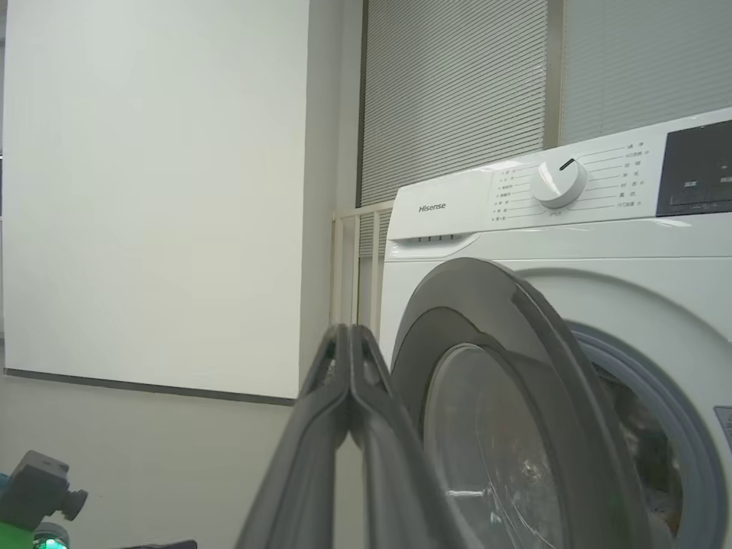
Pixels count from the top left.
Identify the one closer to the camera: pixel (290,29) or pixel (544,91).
Pixel (544,91)
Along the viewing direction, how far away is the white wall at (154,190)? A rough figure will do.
~1.6m
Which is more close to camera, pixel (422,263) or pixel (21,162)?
Pixel (422,263)
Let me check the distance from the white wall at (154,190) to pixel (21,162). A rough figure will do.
~0.8m
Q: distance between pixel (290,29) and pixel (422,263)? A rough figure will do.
~1.4m
